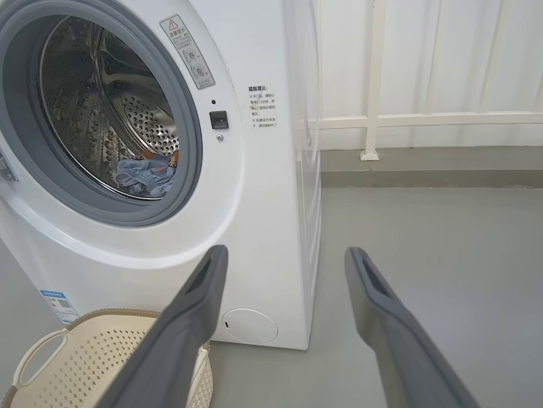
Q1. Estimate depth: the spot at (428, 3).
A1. 88.9 cm

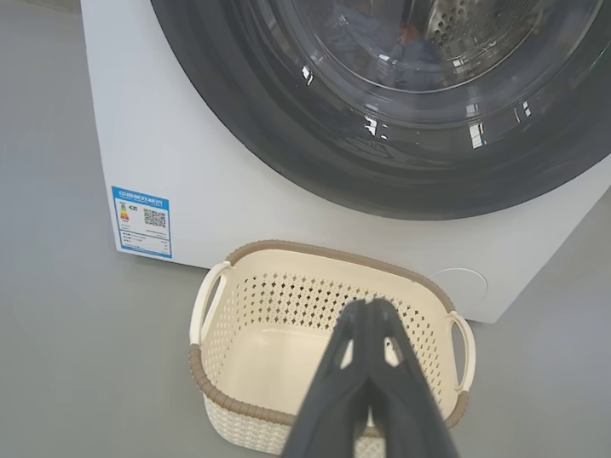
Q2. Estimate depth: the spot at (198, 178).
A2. 50.4 cm

